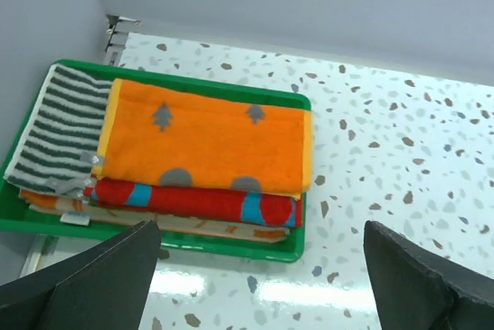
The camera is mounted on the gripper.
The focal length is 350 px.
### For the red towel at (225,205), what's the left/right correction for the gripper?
The TCP must translate sideways to align with the red towel, by 54 millimeters left.

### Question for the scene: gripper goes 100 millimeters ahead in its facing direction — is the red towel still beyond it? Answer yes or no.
yes

